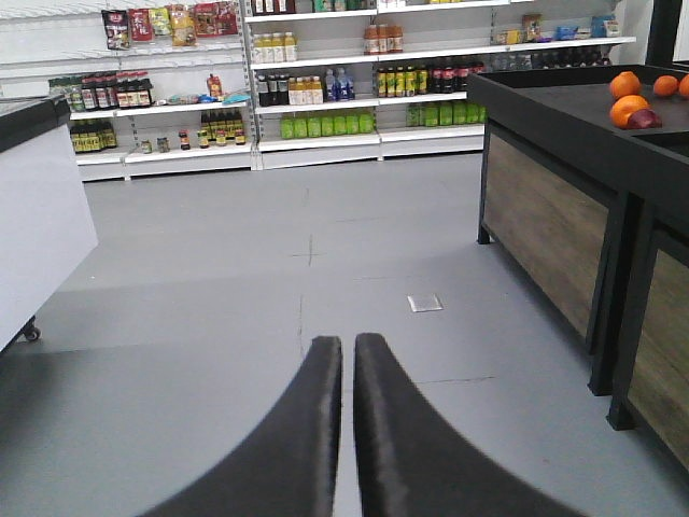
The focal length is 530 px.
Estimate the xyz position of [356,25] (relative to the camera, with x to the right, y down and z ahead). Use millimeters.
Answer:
(103, -1588, 3920)

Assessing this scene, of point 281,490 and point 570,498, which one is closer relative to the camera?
point 281,490

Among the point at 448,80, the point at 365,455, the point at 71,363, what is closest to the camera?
the point at 365,455

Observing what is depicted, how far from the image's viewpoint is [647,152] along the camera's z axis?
3.504 feet

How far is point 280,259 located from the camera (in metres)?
2.447

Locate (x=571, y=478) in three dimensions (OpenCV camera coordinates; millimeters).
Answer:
(520, 541, 1226)

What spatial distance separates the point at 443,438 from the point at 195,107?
12.965ft

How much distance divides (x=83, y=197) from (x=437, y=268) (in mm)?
1371

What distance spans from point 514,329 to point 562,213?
44.3cm

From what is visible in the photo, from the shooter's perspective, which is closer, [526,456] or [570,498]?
[570,498]

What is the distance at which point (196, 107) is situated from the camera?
376.0 cm

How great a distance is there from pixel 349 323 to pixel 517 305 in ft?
2.019

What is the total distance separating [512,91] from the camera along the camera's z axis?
1755 mm

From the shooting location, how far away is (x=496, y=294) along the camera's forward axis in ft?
6.630

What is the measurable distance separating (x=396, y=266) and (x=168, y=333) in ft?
3.162

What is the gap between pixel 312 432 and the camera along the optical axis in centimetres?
7.8

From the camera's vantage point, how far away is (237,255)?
251.3 centimetres

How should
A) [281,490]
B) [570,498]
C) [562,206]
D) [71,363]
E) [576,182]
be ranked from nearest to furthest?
[281,490] < [570,498] < [576,182] < [562,206] < [71,363]

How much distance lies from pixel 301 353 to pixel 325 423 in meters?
1.715

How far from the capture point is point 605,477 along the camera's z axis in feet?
4.006

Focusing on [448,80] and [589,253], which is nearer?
[589,253]

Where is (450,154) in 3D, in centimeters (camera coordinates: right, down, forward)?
(79.6, -64.6, 394.3)

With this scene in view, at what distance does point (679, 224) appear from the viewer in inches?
41.15
